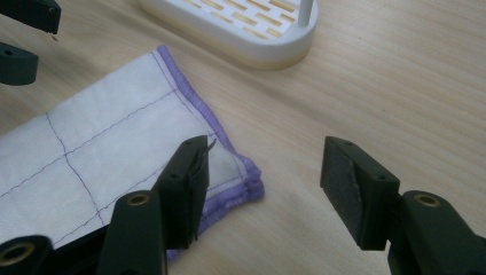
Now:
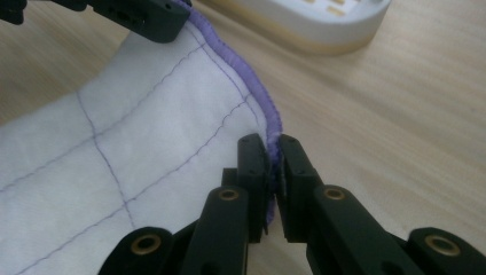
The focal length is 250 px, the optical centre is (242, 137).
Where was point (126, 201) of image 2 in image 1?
[99, 210]
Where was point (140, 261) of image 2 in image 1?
on the gripper
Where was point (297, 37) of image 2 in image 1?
[242, 56]
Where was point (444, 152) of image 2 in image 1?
[362, 146]
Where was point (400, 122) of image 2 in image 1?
[329, 123]
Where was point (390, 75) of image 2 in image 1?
[321, 84]
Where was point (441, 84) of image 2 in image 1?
[361, 90]
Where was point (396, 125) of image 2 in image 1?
[325, 126]
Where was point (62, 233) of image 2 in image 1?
hidden
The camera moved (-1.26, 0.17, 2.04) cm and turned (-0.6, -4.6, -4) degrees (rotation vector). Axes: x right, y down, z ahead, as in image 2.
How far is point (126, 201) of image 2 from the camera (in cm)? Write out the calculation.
In image 1: (99, 210)
Lens distortion: small
Corrected for the turn = (99, 210) rotated by (0.6, 4.6, 4) degrees = (120, 195)
Shift in x = 120 − 126 = -6 px, too small to triangulate
Depth by eye ≈ 10.2 cm
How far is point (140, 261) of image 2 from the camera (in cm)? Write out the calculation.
In image 1: it moves with the camera, so can't triangulate
Depth by eye ≈ 5.1 cm
